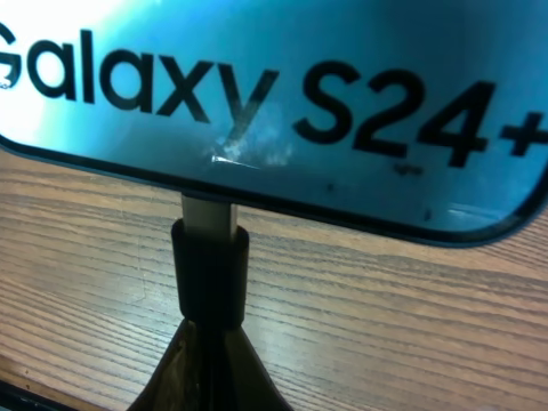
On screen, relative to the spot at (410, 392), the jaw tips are higher.
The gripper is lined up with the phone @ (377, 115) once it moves 0.018 m right and 0.063 m up.
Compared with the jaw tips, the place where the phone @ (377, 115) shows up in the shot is higher.
